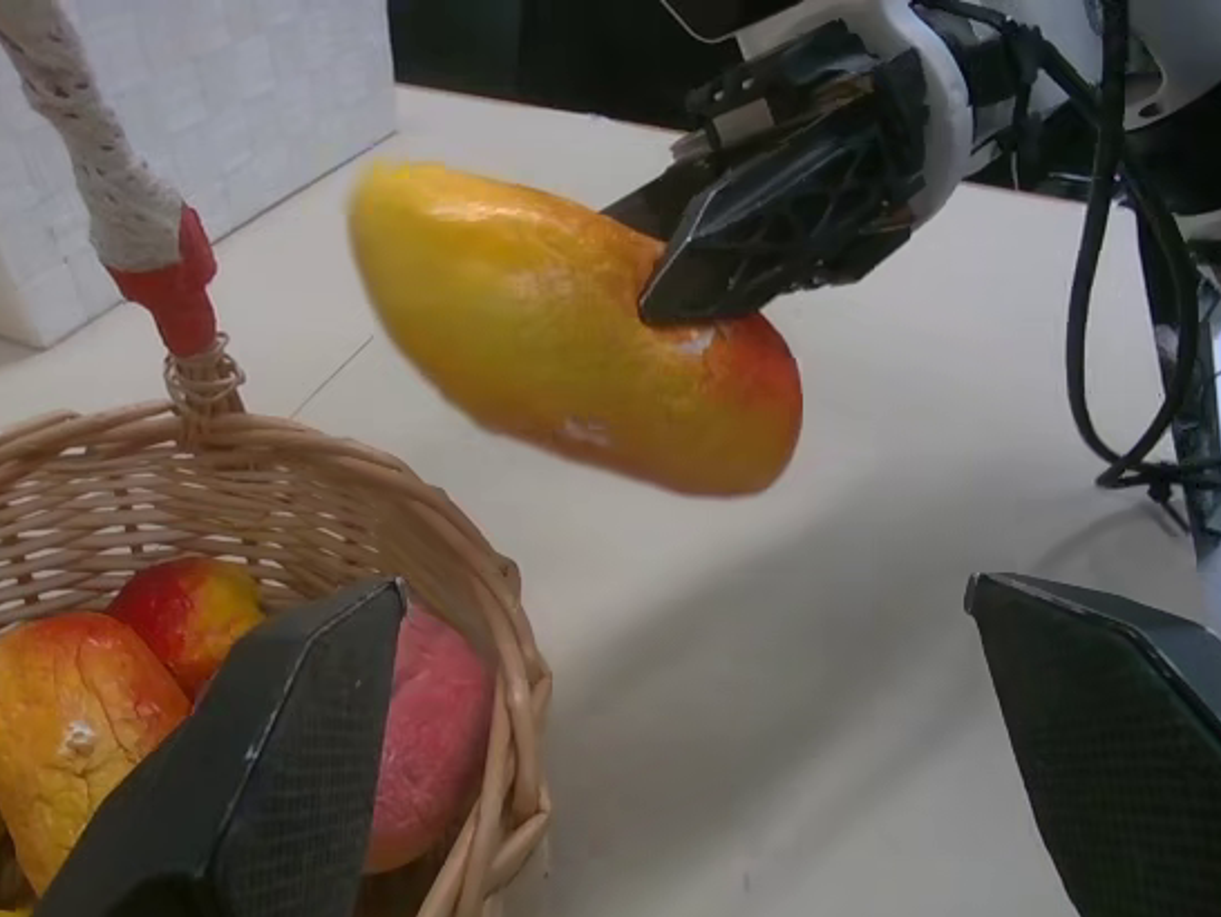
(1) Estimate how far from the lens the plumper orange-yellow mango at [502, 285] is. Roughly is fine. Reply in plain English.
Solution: From where the picture was taken, the plumper orange-yellow mango at [502, 285] is about 17 cm away.
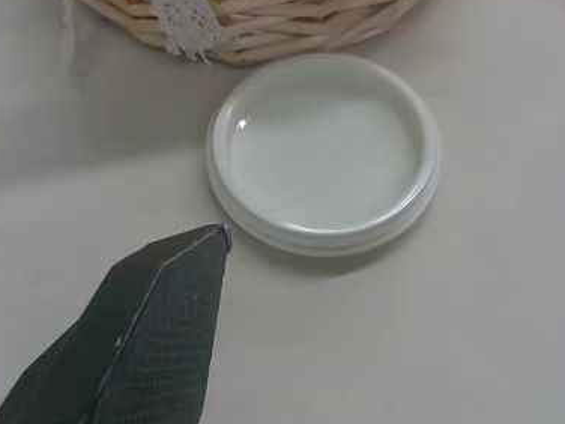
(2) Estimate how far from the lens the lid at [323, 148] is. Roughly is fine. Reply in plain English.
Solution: From where the picture was taken, the lid at [323, 148] is about 22 cm away.
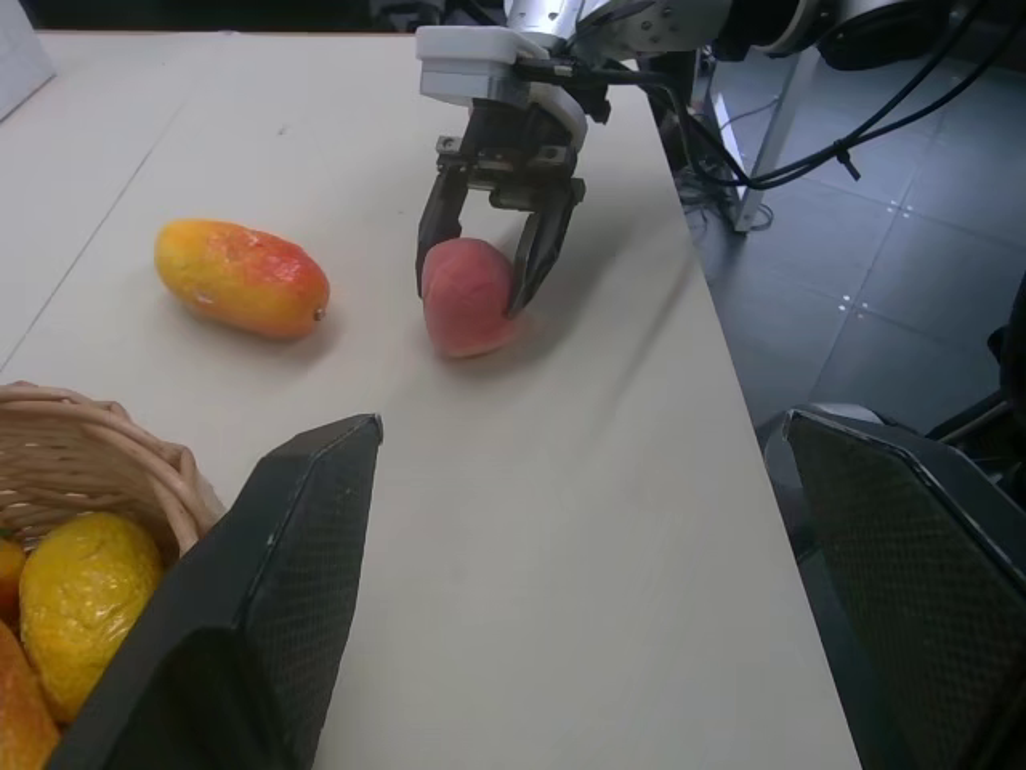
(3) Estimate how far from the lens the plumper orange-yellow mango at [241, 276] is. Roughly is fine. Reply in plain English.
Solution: From where the picture was taken, the plumper orange-yellow mango at [241, 276] is about 32 cm away.
